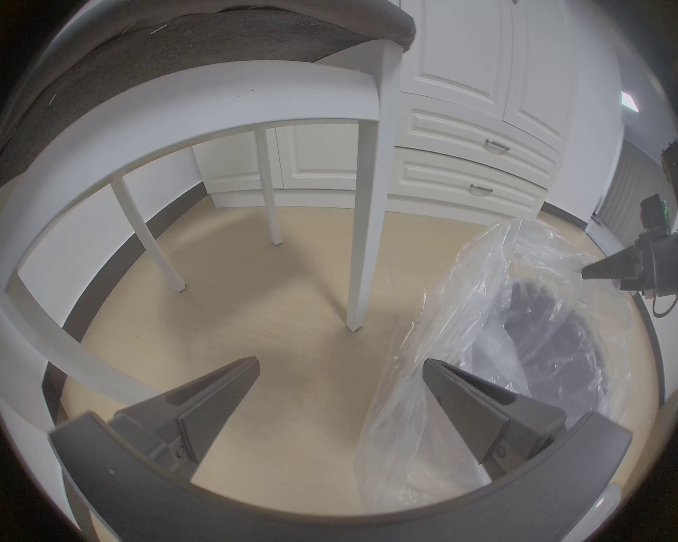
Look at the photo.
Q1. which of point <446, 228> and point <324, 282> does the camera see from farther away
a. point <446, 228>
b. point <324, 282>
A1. a.

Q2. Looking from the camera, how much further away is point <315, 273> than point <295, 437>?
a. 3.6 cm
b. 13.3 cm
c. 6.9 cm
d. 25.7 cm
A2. d.

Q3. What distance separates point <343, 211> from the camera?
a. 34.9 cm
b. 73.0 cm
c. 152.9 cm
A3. b.

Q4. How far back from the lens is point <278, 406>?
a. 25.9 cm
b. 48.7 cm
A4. a.

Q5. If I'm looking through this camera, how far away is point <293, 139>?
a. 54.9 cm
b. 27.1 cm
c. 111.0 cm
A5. a.

